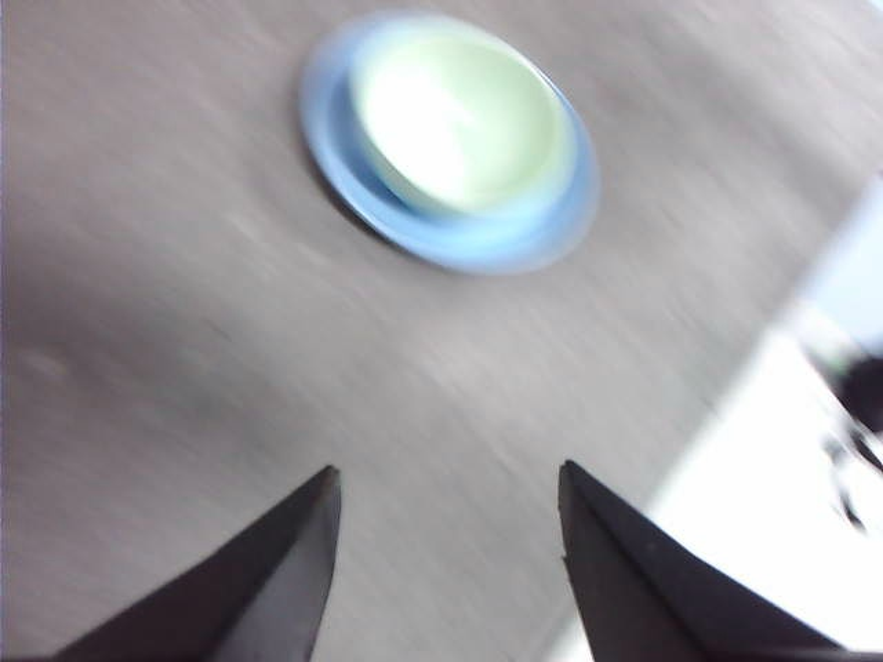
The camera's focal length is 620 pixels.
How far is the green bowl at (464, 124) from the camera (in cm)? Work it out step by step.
Actual size ~ 13.2 cm
Opposite edges: (364, 134), (553, 90)
Size in pixels = sqrt((553 - 364)**2 + (134 - 90)**2) = 194 px
Distance = focal length * actual size / size in pixels = 620 * 13.2 / 194 = 42.2 cm
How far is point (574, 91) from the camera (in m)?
0.517
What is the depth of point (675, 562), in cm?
8.4
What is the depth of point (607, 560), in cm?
9.2
